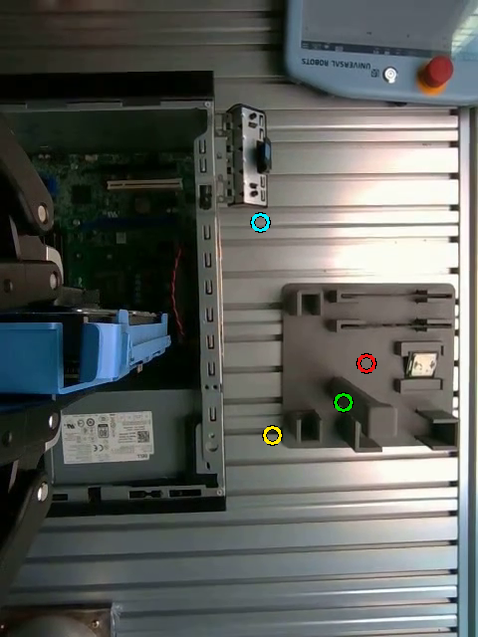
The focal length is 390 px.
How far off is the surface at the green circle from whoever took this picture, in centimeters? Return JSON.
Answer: {"value_cm": 44}
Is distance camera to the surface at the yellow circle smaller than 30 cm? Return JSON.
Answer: {"value": false}
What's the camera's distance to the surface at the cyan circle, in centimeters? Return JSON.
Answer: {"value_cm": 49}
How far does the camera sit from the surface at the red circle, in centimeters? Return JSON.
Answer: {"value_cm": 49}
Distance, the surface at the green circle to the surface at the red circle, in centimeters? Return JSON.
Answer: {"value_cm": 8}
